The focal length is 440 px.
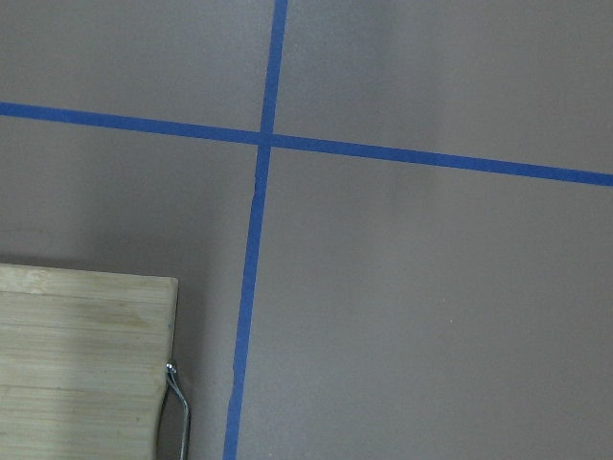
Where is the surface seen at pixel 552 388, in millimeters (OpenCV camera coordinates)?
(203, 133, 367)

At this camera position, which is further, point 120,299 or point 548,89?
point 548,89

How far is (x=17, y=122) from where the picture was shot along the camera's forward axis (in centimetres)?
34.3

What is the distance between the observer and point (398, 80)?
36.6cm

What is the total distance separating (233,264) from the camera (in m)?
0.352

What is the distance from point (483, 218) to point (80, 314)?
12.68 inches

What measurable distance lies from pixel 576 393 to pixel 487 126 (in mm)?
235

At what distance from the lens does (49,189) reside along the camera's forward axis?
344 millimetres

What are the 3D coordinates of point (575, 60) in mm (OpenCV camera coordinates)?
(228, -143, 377)

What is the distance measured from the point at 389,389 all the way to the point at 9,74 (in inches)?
15.37

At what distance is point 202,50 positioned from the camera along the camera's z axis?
355 millimetres

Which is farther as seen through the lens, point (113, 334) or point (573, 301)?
point (573, 301)

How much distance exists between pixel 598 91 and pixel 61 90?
1.452 feet

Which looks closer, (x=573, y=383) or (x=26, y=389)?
(x=26, y=389)

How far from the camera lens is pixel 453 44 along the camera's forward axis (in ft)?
1.213

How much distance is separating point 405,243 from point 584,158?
0.171m

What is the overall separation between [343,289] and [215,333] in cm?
10.7

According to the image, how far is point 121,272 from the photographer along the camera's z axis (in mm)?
346

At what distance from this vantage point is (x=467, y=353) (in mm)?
363

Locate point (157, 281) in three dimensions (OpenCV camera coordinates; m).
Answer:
(-0.111, 0.039, 0.328)

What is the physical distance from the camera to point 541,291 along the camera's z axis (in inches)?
14.52
